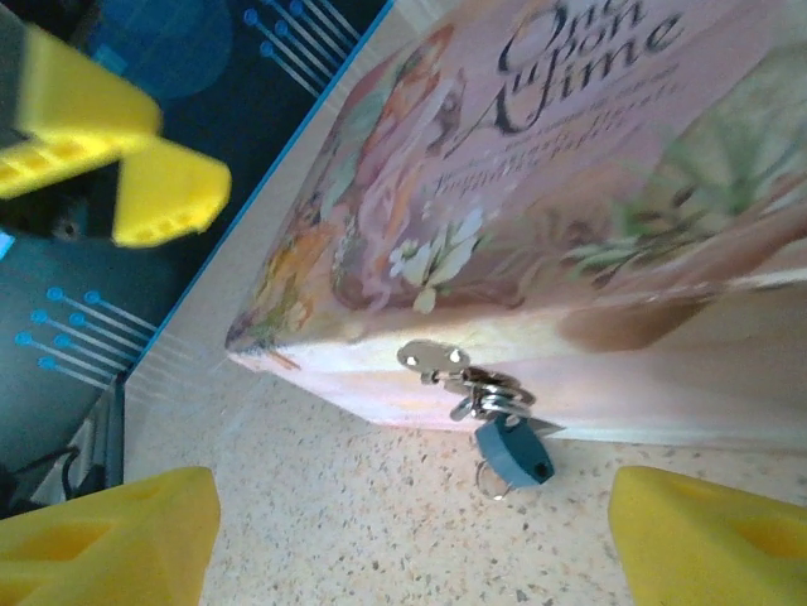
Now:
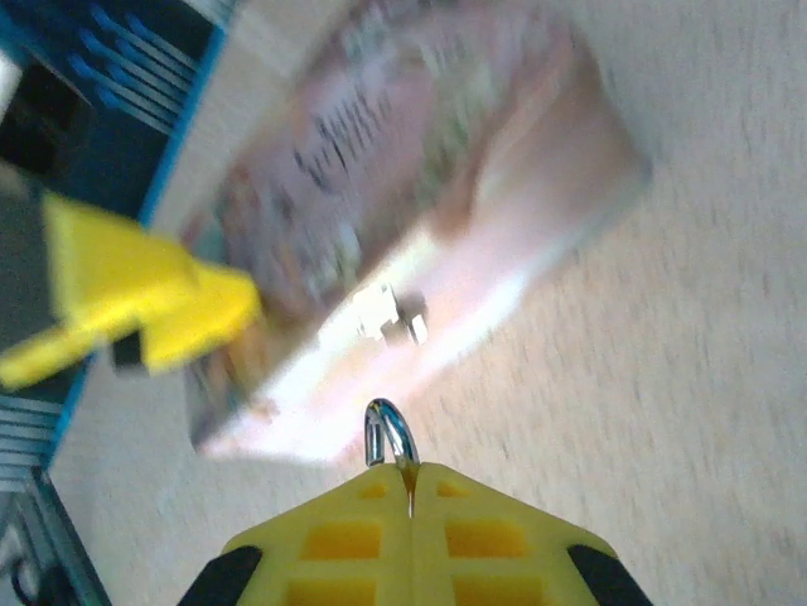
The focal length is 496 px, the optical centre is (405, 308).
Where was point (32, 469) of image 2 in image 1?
[118, 374]
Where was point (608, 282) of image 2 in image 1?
hidden
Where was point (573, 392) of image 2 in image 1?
hidden
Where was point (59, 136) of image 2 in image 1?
moved
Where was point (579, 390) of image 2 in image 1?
hidden
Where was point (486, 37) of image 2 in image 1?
out of view
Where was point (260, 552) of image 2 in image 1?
on the gripper
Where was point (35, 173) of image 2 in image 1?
moved
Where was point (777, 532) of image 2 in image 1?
out of view
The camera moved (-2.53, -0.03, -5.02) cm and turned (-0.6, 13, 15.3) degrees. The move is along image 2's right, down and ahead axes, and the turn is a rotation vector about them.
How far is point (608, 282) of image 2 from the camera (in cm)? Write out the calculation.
Match in image 1: hidden, so can't triangulate
Estimated depth ≈ 21.9 cm
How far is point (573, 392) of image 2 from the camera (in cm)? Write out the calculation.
Match in image 1: hidden, so can't triangulate
Estimated depth ≈ 21.5 cm
